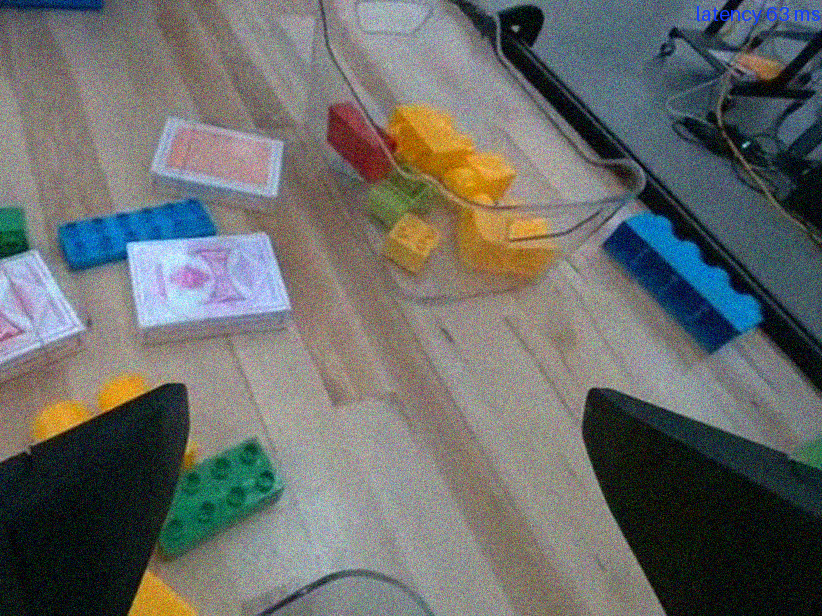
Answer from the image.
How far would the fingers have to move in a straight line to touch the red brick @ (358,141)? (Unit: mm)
344 millimetres
